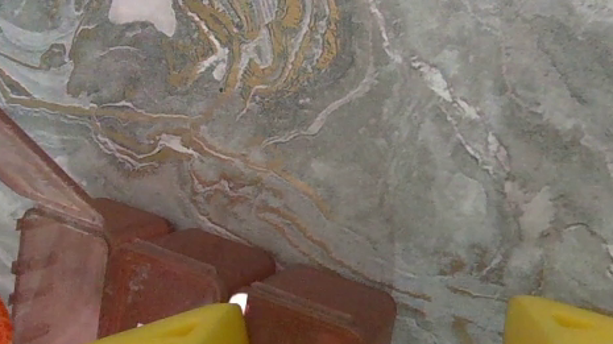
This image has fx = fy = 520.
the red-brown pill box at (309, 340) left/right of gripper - Left
